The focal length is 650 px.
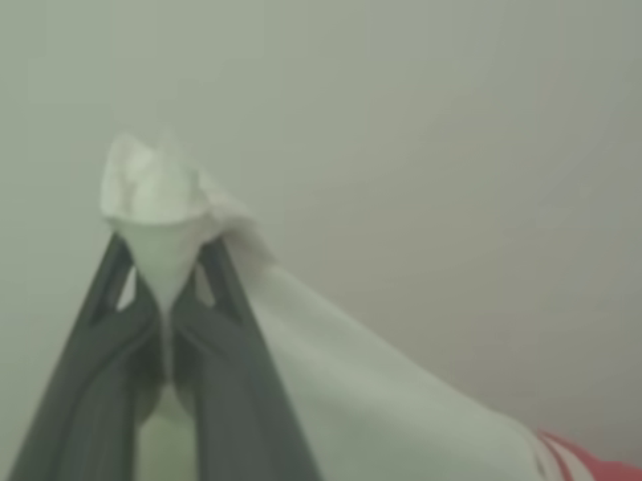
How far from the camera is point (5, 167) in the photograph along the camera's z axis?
0.284 metres

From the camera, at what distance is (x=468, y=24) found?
0.335 metres

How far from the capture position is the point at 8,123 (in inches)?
10.97

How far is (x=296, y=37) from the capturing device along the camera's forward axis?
1.019 feet

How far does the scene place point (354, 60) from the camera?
32.4cm

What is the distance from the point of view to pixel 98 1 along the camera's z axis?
27.5 cm

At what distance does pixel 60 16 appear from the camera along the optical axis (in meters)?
0.272

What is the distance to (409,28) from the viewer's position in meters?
0.326
